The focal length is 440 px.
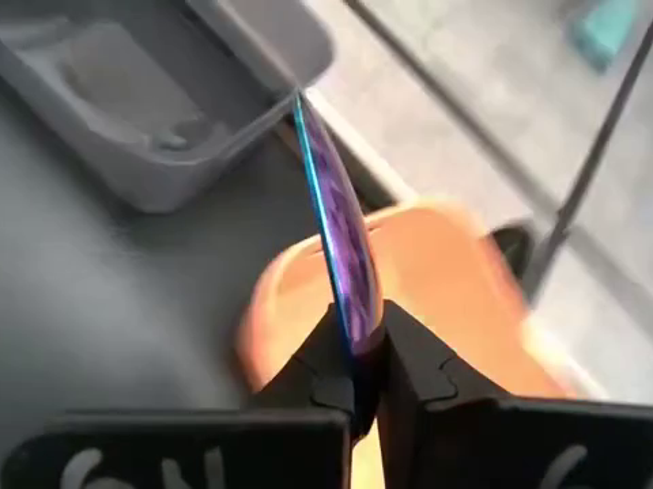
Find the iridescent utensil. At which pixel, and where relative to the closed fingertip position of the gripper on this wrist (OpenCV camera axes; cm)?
(336,238), offset (-0.5, -2.0, -2.6)

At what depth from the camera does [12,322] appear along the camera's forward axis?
20.9 cm

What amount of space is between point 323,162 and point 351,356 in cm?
3.9

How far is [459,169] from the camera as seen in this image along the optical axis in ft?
5.37

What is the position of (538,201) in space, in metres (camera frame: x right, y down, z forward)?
(0.845, -0.172, 1.786)

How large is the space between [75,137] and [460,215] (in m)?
0.21

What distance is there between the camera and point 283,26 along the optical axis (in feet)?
0.86

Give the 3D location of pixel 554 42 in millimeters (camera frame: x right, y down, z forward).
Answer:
(1157, -1028, 2265)

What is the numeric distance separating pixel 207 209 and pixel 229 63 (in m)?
0.11

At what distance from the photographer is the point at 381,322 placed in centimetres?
8.8

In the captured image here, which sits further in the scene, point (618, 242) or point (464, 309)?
point (618, 242)

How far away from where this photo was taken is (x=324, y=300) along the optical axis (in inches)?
11.21

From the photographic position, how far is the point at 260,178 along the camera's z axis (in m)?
0.30

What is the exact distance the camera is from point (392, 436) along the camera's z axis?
0.256ft

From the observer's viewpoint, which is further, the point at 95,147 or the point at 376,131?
the point at 376,131

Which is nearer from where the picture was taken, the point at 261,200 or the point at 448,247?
the point at 448,247

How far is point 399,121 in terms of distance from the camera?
1577 mm

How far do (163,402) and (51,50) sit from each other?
8.50 inches

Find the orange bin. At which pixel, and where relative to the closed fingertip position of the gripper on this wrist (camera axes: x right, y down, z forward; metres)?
[441, 294], offset (0.065, 0.012, 0.169)
